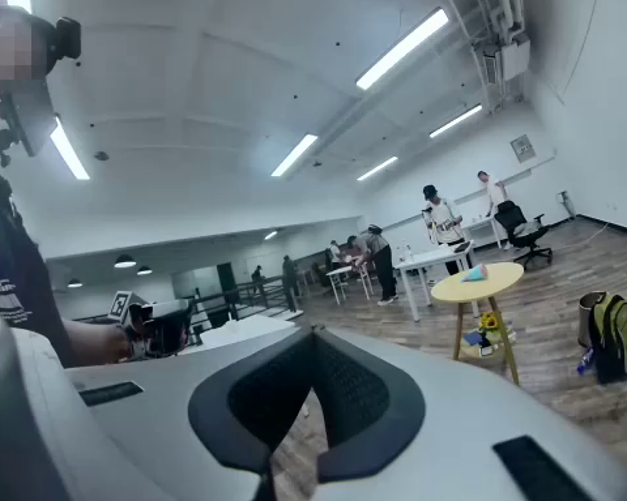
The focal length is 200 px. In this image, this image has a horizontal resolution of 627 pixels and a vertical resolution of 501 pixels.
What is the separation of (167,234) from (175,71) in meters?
3.40

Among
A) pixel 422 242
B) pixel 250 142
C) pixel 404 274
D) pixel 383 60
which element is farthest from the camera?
pixel 422 242

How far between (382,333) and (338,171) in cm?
582.3

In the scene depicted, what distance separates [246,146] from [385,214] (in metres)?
6.01

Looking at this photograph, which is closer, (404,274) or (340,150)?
(404,274)

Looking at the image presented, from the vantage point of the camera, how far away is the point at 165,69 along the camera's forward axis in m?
1.90

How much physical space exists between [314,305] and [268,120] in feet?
17.49

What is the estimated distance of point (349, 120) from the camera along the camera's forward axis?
158.52 inches

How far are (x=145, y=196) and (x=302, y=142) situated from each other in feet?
12.70

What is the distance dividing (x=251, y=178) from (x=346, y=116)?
10.569 ft

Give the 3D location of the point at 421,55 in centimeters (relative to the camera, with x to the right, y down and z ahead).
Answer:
(210.3, -362.8, 239.7)

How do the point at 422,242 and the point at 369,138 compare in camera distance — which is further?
the point at 422,242

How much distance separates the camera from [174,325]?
0.39 meters

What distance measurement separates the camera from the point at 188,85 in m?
2.37

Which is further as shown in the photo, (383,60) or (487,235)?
(487,235)

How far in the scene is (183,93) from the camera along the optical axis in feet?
8.14

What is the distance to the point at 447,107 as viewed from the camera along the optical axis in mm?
3750

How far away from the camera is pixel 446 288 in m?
1.44

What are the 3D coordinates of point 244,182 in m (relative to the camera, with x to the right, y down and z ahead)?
(-2.005, -1.960, 5.327)

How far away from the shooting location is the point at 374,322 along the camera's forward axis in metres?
3.53

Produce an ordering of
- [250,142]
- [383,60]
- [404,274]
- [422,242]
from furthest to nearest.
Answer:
[422,242]
[250,142]
[404,274]
[383,60]

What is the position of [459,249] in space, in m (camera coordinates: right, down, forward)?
(1.898, 0.040, 2.261)

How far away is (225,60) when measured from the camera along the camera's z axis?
7.039 feet
